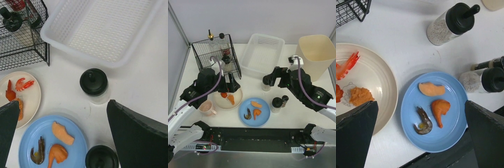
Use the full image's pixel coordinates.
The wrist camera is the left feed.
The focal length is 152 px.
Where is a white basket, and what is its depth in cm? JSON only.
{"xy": [105, 31], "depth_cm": 49.3}
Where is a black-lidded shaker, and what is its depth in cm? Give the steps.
Location: (93, 82)
Opposite edges: (84, 92), (107, 80)
Size in pixels = √((107 − 84)² + (92 − 80)²) = 26 px
Actual size ≈ 5.8 cm
Distance = focal length × actual size ÷ size in pixels = 152 × 5.8 ÷ 26 = 33.9 cm
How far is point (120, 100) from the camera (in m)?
0.41
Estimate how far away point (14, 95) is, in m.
0.52
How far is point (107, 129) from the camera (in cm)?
39.8
